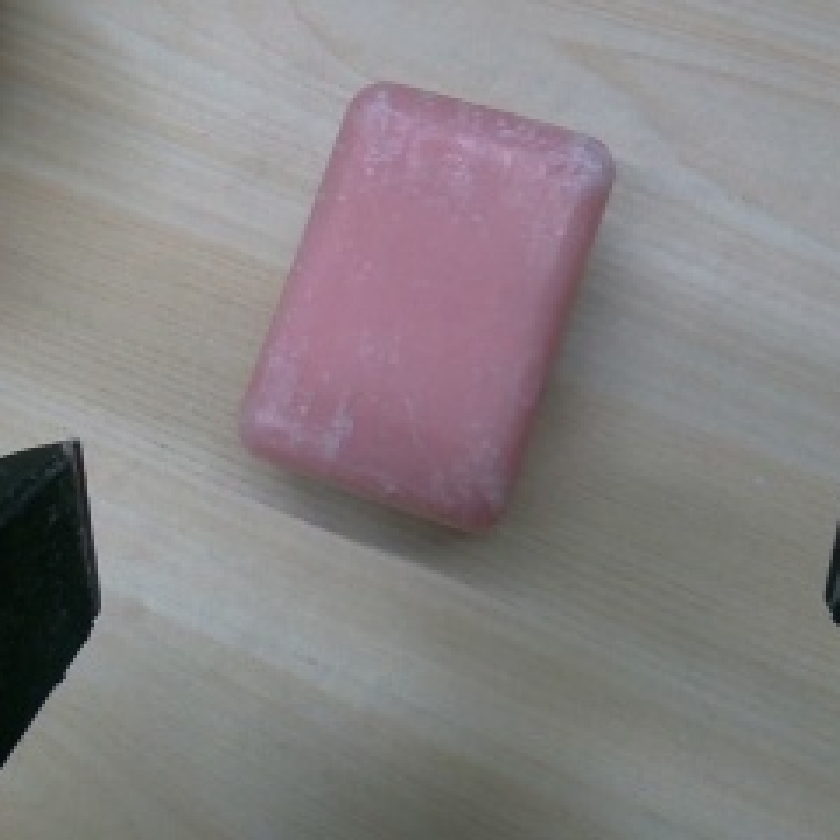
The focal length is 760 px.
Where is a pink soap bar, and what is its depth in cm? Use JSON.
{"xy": [407, 355], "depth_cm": 14.0}
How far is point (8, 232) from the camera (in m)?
0.183
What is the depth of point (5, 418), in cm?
17.9
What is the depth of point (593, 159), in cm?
13.9
